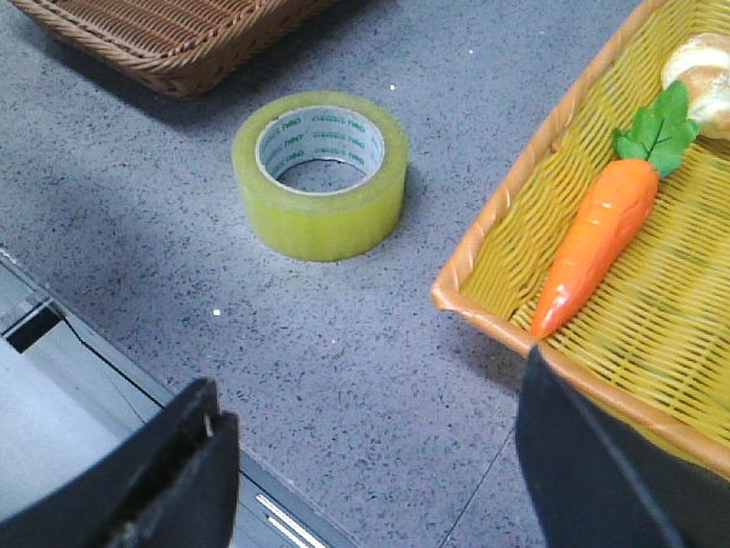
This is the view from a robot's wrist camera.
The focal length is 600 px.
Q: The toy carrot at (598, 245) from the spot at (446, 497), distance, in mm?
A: 165 millimeters
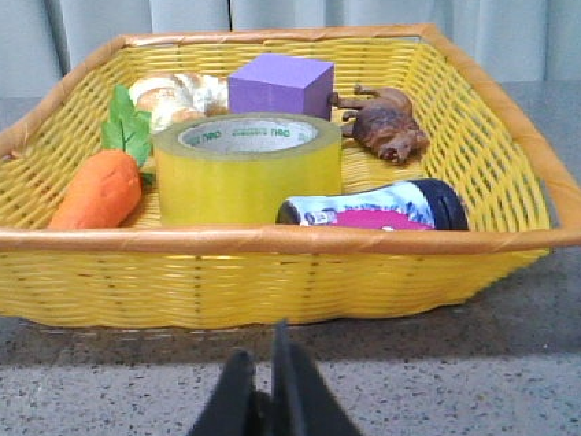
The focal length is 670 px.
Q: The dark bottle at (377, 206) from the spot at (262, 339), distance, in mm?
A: 78 millimeters
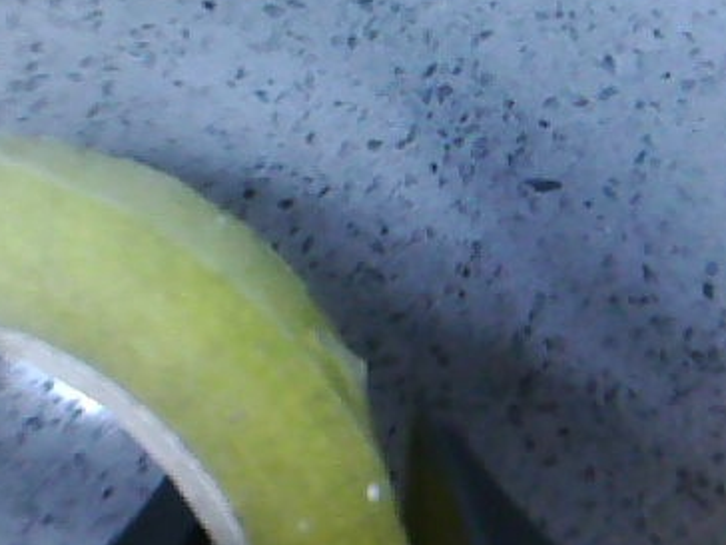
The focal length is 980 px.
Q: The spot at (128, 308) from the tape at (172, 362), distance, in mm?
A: 6 millimeters
